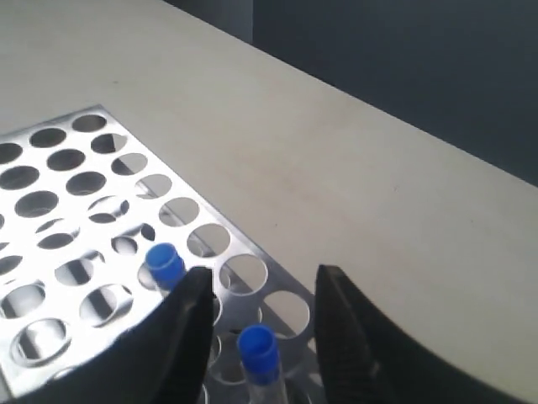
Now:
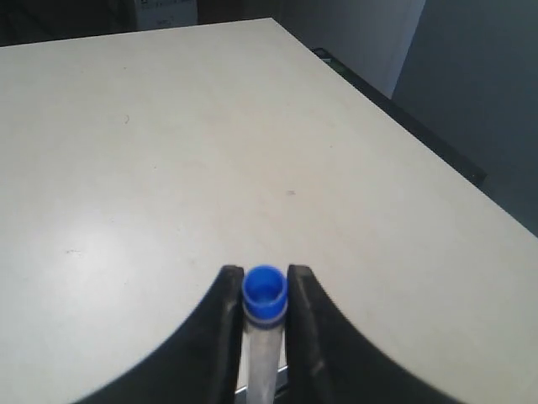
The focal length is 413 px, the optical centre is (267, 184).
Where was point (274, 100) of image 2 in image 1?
[104, 25]
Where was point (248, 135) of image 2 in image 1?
[76, 50]
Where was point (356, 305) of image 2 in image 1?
[165, 138]
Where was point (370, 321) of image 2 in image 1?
[175, 145]
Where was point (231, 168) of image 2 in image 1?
[58, 73]
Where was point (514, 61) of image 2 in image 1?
out of view
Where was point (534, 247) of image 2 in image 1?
[320, 86]
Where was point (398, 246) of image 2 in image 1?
[206, 100]
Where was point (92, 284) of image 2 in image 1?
out of view
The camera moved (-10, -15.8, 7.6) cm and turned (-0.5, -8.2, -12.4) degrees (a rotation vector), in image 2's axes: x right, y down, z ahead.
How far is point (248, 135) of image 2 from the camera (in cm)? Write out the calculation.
Same point in image 1: (76, 50)
Lens distortion: small
Without the rotation = (76, 50) rotated by (0.5, 8.2, 12.4) degrees = (174, 23)
Disparity in y = 23 - 135 = -112 px
Pixels from centre = 23 - 184 = -161 px
Depth = (focal length · move down - pixels from centre · move ahead) / disparity = (413 · (-15.8) - (-161) · 7.6) / (-112) = (-6525.4 - (-1223.6)) / (-112) = -5301.8 / (-112) = 47.3 cm
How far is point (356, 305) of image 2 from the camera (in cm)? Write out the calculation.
Same point in image 1: (165, 138)
Lens distortion: small
Without the rotation = (165, 138) rotated by (0.5, 8.2, 12.4) degrees = (238, 121)
Disparity in y = 121 - 305 = -184 px
Pixels from centre = 121 - 184 = -63 px
Depth = (focal length · move down - pixels from centre · move ahead) / disparity = (413 · (-15.8) - (-63) · 7.6) / (-184) = (-6525.4 - (-478.8)) / (-184) = -6046.6 / (-184) = 32.9 cm
